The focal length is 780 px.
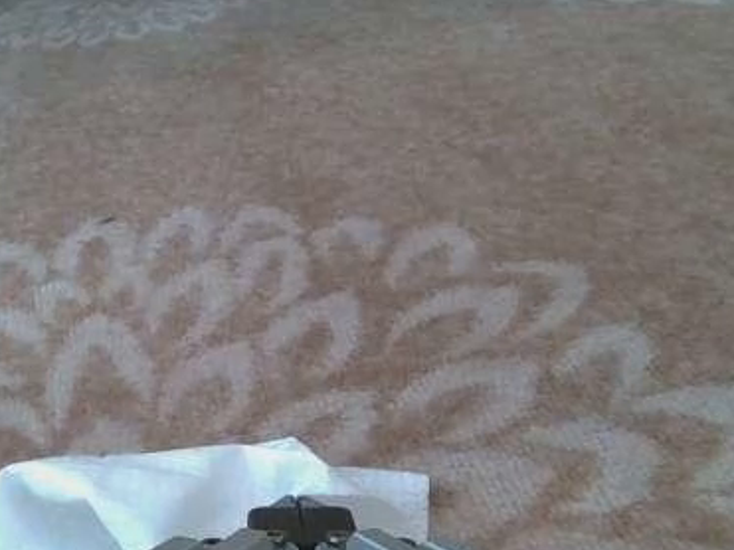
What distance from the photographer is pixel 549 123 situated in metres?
0.456

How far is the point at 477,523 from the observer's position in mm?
235

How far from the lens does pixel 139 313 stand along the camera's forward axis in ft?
1.063

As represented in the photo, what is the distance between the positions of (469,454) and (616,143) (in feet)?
0.773

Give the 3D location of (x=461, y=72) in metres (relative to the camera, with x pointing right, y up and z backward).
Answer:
(0.059, 0.129, -0.522)

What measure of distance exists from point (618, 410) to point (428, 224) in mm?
135

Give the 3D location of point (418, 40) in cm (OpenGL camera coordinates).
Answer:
(3.4, 16.6, -57.5)

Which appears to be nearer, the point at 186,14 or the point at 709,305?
the point at 709,305

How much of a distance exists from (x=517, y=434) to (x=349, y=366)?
6.7 centimetres

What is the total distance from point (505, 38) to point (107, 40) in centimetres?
30.9

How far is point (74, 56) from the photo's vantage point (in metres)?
0.595

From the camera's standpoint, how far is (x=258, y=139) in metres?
0.456

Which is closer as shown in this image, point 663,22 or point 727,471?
point 727,471

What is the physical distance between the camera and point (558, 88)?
49.3cm

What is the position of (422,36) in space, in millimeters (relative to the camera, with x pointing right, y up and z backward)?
(37, 169, -578)

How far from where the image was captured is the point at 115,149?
0.456 meters

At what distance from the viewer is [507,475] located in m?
0.250

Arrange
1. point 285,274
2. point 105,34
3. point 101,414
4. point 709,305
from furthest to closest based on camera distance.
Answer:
point 105,34 > point 285,274 > point 709,305 > point 101,414

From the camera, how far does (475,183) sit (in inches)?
15.94

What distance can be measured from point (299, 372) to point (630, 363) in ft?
0.394

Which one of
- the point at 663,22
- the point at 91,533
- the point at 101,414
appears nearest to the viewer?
the point at 91,533

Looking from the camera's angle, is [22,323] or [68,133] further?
[68,133]

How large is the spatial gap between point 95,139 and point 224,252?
16.6cm
